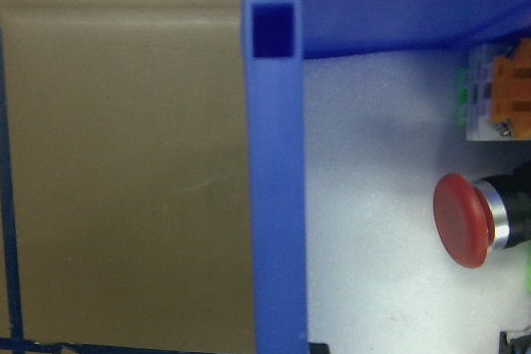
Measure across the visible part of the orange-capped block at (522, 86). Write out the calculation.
Actual span ~ 5.1 cm
Edge pixels: (522, 38), (522, 139)
Span in pixels = 139 - 38 = 101 px
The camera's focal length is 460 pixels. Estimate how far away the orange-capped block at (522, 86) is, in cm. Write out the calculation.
Depth = focal length * actual span / span in pixels = 460 * 5.1 / 101 = 23.2 cm
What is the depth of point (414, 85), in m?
0.267
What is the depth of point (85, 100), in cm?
31.7
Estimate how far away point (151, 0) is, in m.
0.303
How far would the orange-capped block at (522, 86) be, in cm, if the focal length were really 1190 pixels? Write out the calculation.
Depth = focal length * actual span / span in pixels = 1190 * 5.1 / 101 = 60.1 cm
